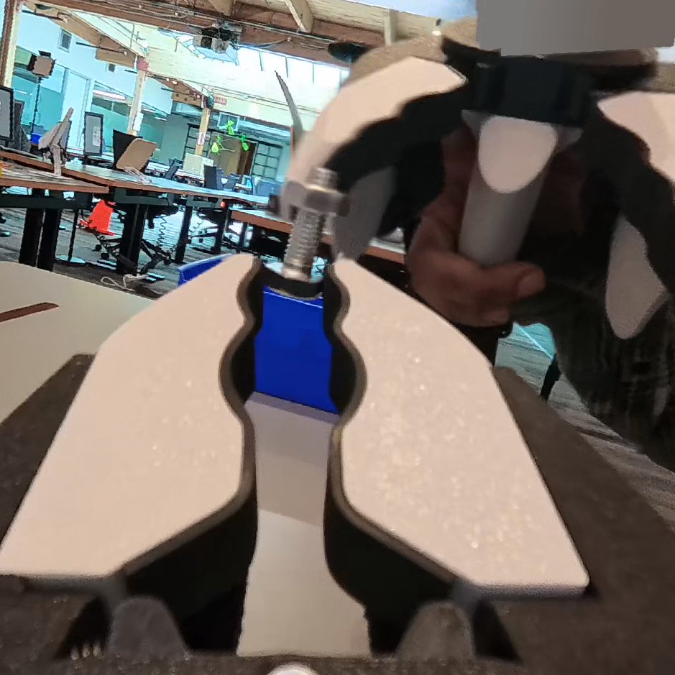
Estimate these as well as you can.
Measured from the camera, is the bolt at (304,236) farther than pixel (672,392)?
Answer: no
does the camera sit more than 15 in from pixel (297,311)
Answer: yes
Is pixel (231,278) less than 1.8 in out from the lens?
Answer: no
